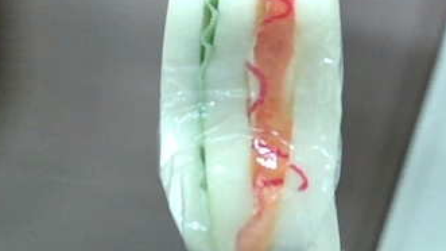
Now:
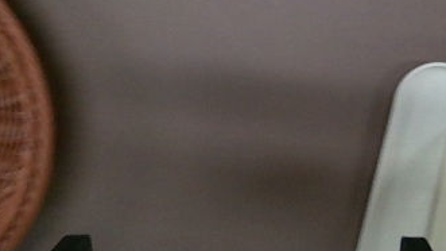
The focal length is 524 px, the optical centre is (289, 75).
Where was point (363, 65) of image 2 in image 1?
out of view
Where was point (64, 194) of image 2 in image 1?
out of view
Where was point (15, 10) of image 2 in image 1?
out of view
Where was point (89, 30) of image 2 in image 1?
out of view
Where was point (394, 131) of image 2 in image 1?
out of view
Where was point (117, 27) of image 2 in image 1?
out of view
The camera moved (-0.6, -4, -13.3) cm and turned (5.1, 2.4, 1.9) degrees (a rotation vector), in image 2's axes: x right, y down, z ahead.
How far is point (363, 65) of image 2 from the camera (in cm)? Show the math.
Match in image 1: out of view, so can't triangulate
Depth by eye ≈ 42.9 cm
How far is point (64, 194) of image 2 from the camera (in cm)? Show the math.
Match in image 1: out of view, so can't triangulate
Depth by eye ≈ 43.7 cm
